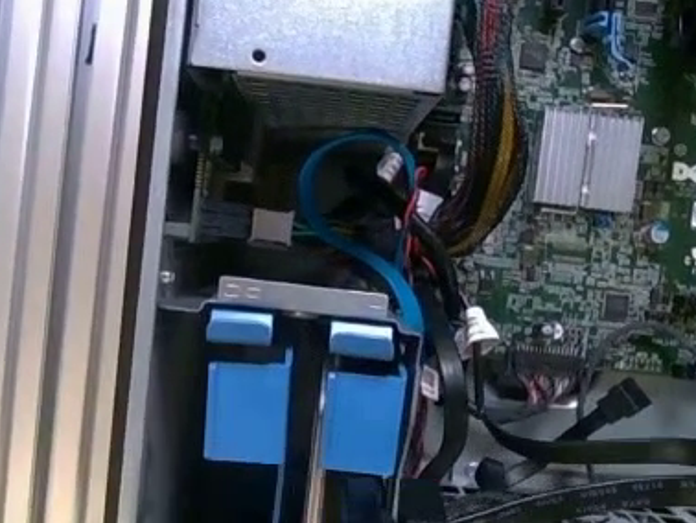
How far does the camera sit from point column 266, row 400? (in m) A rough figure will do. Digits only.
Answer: 0.19
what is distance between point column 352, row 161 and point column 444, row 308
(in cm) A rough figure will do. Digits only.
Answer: 6
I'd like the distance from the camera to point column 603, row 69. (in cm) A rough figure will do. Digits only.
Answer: 32
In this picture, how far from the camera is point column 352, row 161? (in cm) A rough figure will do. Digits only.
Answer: 26
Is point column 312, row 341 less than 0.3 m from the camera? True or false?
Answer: true
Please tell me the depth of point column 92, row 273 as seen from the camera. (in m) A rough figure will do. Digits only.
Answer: 0.34
